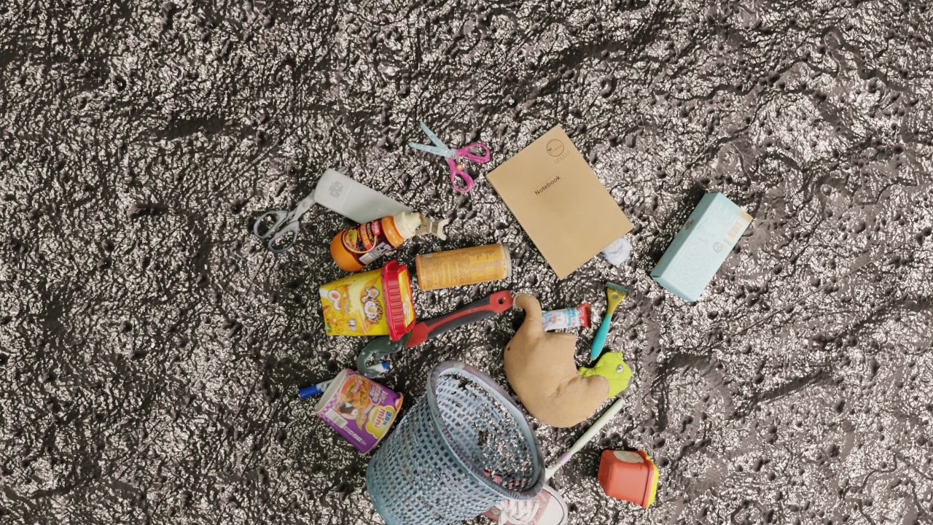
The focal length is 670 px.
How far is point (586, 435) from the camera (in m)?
1.115
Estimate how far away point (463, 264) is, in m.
1.029
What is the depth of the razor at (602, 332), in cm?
110.8
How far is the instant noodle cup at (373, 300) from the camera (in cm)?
102.4
